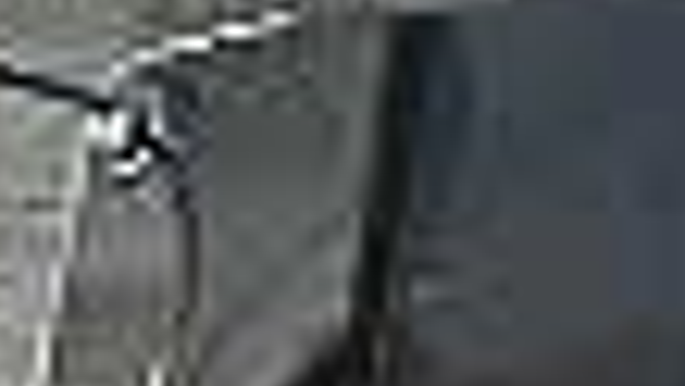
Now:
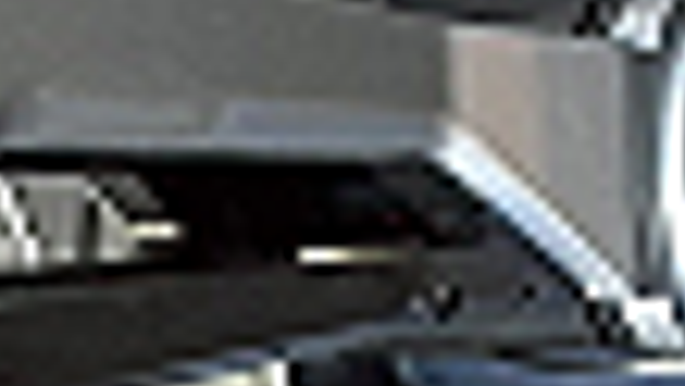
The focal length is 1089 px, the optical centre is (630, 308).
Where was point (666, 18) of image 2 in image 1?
out of view
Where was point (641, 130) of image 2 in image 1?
out of view
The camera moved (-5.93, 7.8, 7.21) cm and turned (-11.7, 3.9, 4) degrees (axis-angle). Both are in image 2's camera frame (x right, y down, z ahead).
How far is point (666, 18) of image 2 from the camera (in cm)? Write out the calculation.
Same point in image 1: out of view, so can't triangulate
Estimated depth ~ 33.9 cm
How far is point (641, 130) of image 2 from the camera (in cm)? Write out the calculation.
Same point in image 1: out of view, so can't triangulate
Estimated depth ~ 32.2 cm
